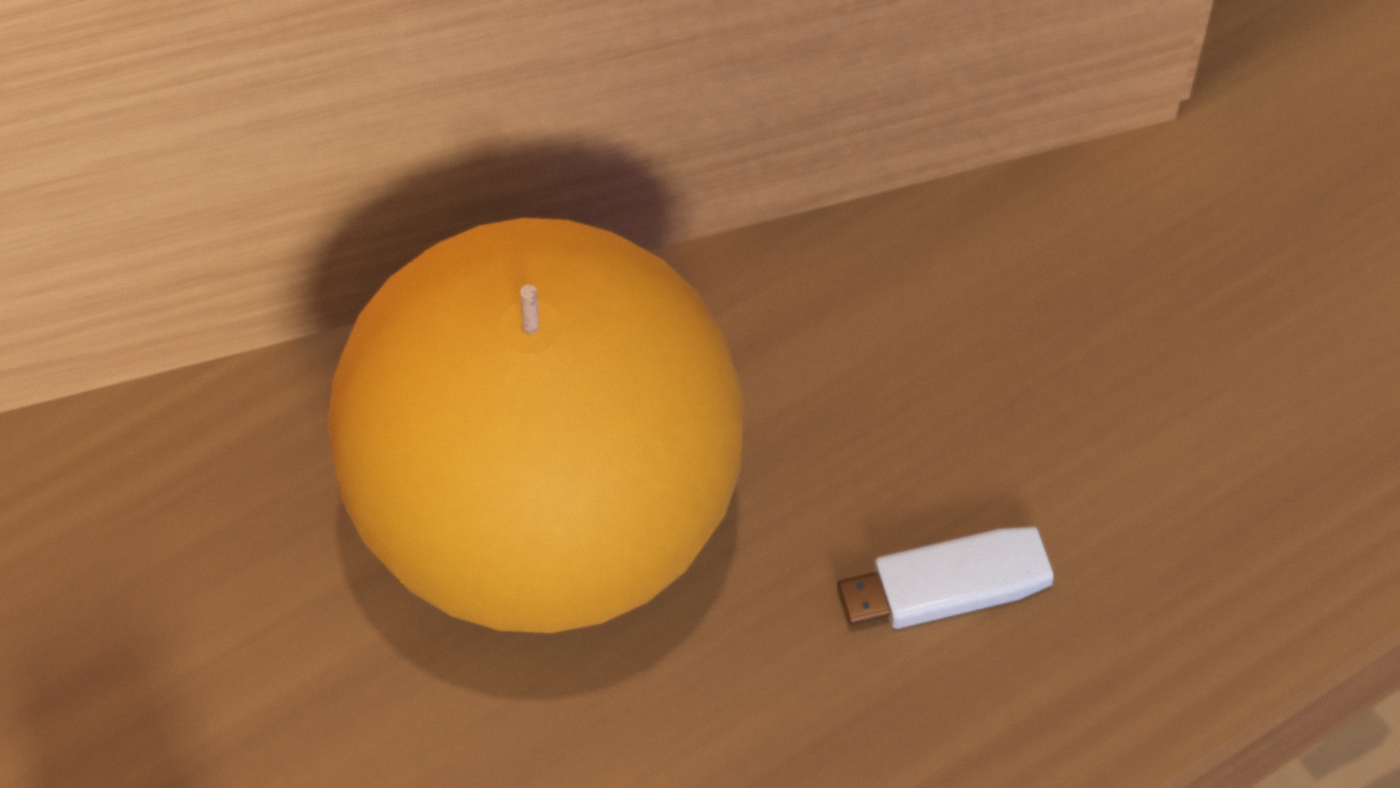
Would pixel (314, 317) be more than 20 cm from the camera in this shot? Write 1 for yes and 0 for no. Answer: 1
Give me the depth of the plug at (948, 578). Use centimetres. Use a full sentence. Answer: In camera coordinates, the plug at (948, 578) has a depth of 53.8 cm.
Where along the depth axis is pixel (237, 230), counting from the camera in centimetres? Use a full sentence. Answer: Looking through the camera, pixel (237, 230) is about 53.3 cm away.
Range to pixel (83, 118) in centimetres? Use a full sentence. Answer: Along the camera's viewing axis, pixel (83, 118) is 49.5 cm out.
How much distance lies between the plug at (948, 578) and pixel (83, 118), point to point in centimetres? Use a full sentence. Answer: A string stretched from the plug at (948, 578) to pixel (83, 118) would measure 16.0 cm.
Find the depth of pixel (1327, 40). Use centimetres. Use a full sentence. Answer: Pixel (1327, 40) has a depth from the camera of 60.1 cm.
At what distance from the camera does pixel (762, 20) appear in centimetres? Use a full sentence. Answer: The camera is separated from pixel (762, 20) by 52.6 cm.
